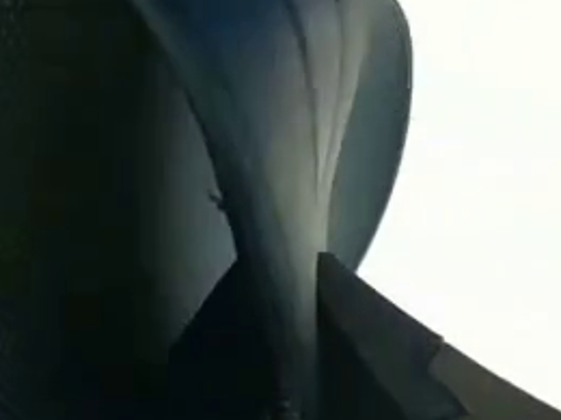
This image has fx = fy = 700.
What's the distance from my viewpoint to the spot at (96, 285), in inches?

5.0

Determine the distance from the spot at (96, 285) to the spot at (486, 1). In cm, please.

14.1

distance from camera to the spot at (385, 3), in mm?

184

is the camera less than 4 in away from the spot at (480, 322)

no

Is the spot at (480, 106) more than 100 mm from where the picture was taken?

yes

